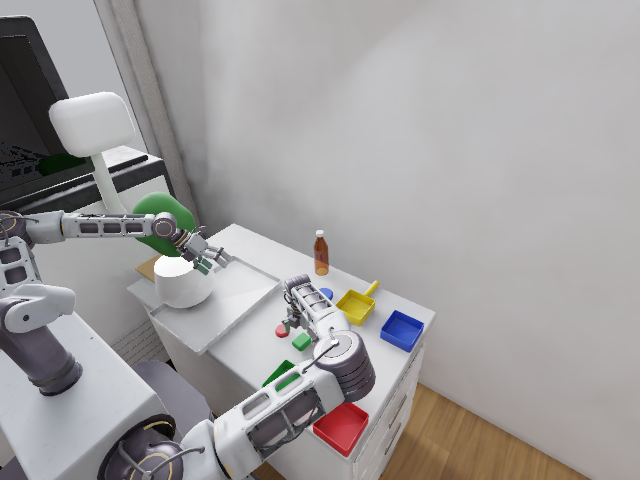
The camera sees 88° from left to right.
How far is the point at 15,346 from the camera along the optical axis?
504 mm

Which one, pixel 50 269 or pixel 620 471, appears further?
pixel 620 471

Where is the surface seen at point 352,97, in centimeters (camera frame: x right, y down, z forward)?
(13.4, -58.9, 137.2)

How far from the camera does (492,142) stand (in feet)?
3.740

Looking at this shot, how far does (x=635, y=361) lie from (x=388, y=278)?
994mm

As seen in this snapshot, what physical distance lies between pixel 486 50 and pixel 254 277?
1206 millimetres

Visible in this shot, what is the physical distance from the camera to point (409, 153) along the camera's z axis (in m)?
1.343

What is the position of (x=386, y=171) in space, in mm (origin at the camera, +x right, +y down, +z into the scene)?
(291, -299, 1450)

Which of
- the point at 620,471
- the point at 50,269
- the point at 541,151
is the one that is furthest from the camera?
the point at 620,471

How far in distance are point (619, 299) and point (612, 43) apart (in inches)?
32.18

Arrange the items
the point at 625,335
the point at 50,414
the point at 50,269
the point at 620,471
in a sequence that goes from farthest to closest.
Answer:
the point at 620,471, the point at 50,269, the point at 625,335, the point at 50,414

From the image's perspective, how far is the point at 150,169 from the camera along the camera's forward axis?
1.592m

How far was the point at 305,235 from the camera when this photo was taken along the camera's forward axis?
2014 mm

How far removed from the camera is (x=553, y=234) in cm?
116.9

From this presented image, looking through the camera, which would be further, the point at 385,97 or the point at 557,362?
the point at 557,362

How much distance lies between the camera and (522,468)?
1.666 meters

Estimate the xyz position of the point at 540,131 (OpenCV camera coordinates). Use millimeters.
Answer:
(692, -341, 1042)

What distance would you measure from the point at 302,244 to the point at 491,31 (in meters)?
1.410

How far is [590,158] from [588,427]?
1.242m

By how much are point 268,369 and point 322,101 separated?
1123mm

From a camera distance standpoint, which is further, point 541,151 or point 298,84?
point 298,84

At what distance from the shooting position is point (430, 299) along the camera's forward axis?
166.4 centimetres

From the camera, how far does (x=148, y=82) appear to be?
208.6cm
